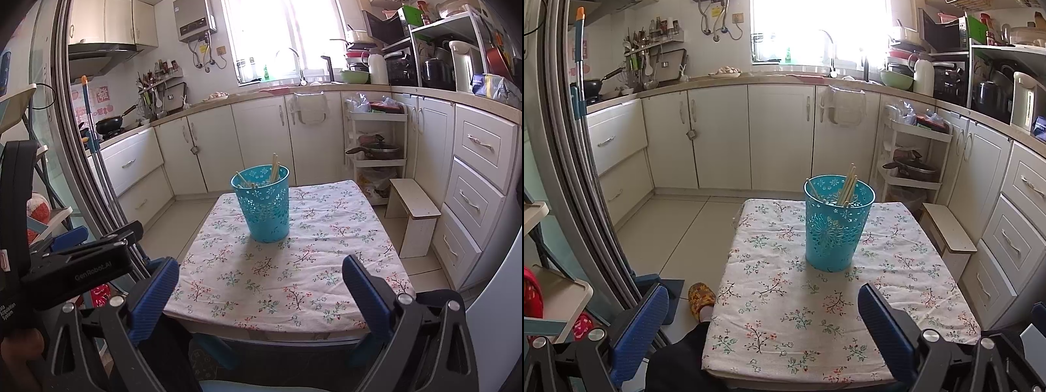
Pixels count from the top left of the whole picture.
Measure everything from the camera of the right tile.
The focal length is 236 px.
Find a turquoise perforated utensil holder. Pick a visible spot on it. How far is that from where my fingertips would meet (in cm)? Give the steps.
Where the fingertips would meet: at (761, 280), depth ~ 13.1 cm
Turquoise perforated utensil holder: at (834, 227), depth ~ 38.0 cm
Ahead = object depth - fingertip depth = 38.0 - 13.1 = 24.9 cm
Right of the fingertips ~ 12.2 cm
Down from the fingertips ~ -2.1 cm
Distance = sqrt(ahead**2 + right**2 + down**2) = sqrt(24.9**2 + 12.2**2 + (-2.1)**2) = 27.8 cm
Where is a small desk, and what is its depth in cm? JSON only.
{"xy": [814, 347], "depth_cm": 31.0}
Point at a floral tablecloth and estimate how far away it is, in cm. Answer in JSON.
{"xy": [802, 315], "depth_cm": 36.4}
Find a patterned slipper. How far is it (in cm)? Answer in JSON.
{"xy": [701, 299], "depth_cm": 80.1}
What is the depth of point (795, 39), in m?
1.388
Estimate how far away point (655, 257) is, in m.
1.101
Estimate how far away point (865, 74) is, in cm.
132.2
